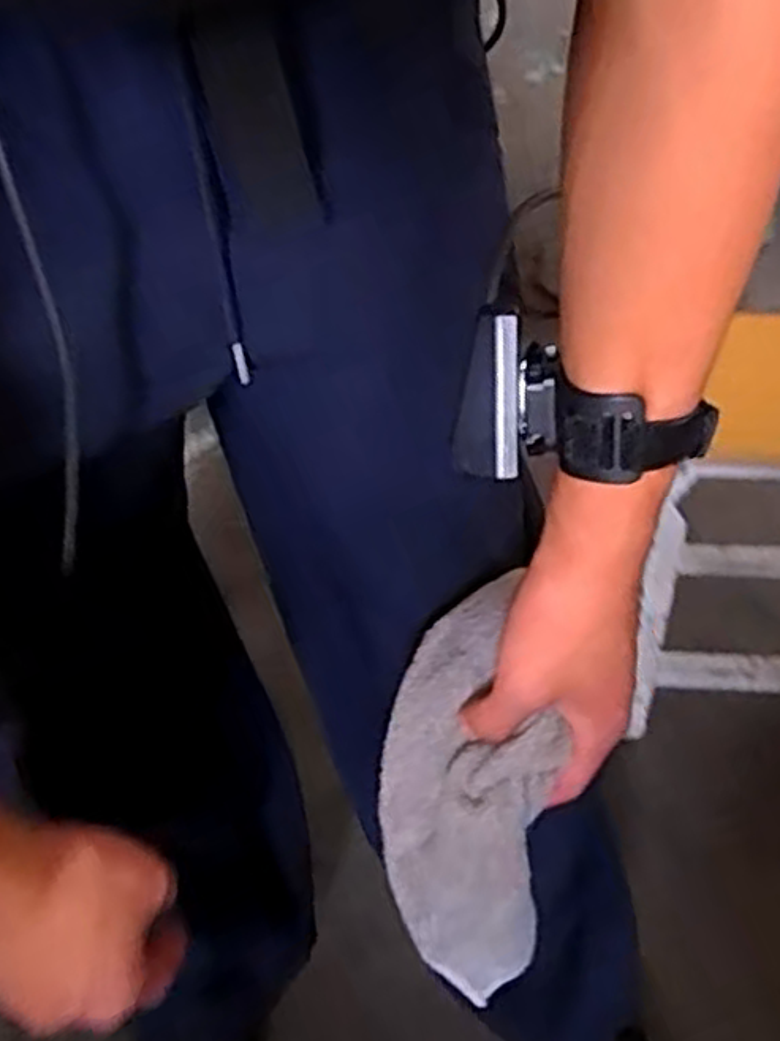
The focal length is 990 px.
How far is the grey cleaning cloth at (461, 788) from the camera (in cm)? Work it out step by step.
Edge pixels: (520, 569), (453, 988)
Actual size ≈ 20.6 cm
Size in the image = √((520 - 453)² + (988 - 569)²) = 424 px
Distance = focal length × actual size / size in the image = 990 × 20.6 / 424 = 48.1 cm
